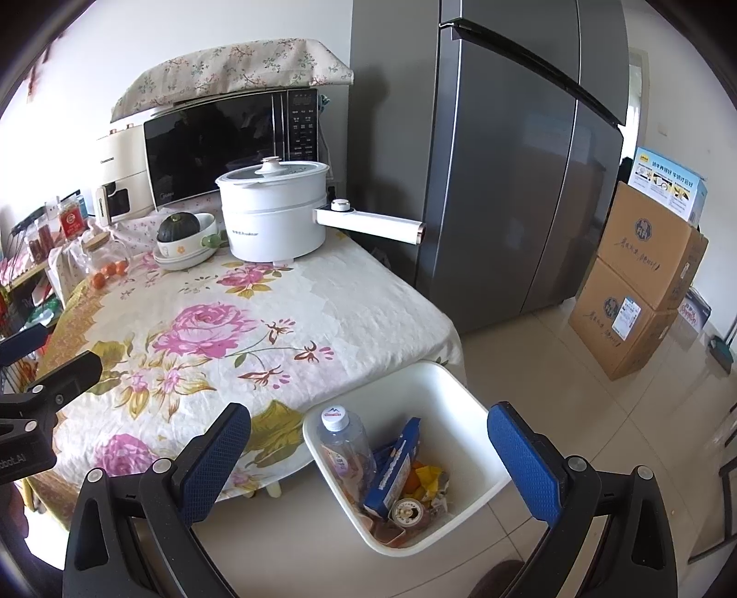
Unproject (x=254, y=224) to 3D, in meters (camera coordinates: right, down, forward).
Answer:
(-0.209, -0.180, 0.460)

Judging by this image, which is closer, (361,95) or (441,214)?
(441,214)

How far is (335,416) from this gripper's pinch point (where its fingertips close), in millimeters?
211

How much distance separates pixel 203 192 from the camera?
569 mm

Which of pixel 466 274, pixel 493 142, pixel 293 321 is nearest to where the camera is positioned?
pixel 293 321

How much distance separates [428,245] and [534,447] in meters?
0.561

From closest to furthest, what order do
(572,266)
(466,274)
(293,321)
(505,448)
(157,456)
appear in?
(505,448), (157,456), (293,321), (466,274), (572,266)

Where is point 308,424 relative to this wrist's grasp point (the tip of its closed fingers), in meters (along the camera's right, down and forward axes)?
(-0.077, 0.087, 0.199)

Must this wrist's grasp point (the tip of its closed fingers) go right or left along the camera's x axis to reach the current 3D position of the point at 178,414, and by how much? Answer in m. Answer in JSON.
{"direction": "left", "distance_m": 0.224}

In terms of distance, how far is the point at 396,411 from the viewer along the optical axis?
45.2 centimetres

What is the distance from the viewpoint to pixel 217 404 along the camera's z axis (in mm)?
282

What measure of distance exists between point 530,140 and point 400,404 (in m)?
0.618

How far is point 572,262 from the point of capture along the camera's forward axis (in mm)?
833

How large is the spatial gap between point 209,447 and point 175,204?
0.769 meters

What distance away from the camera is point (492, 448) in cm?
33.7

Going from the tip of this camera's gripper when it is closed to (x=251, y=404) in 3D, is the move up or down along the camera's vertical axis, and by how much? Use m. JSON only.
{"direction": "down", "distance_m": 0.053}

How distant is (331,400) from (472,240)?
1.497ft

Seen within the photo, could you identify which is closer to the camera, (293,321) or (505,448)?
(505,448)

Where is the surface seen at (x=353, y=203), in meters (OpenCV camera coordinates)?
(-0.063, -0.437, 0.963)

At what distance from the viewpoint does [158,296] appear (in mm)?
443

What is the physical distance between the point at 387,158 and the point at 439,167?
23.6 centimetres

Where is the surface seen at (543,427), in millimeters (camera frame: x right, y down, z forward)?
(444, 265, 596)

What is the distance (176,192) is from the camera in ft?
1.737

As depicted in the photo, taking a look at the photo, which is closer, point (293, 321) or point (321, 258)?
point (293, 321)

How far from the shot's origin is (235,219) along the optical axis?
1.517 ft

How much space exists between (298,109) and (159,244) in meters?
0.450

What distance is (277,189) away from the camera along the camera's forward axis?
0.428m
